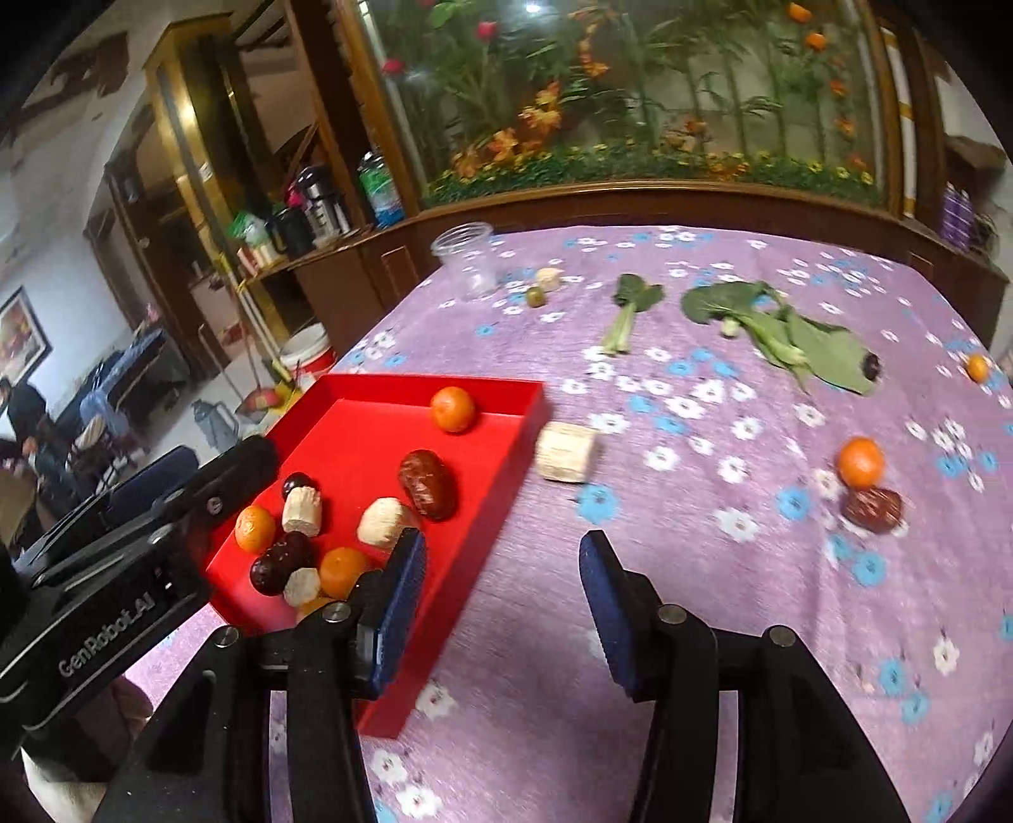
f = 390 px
If the dark wrinkled date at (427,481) had been mistakenly moved to exactly where the small orange at (254,524) is, which way would it need to go back in the image, left or right? -> Right
If the small orange at (254,524) slides right in the image, does the sideways gap between it and the dark wrinkled date get smaller? -> Yes
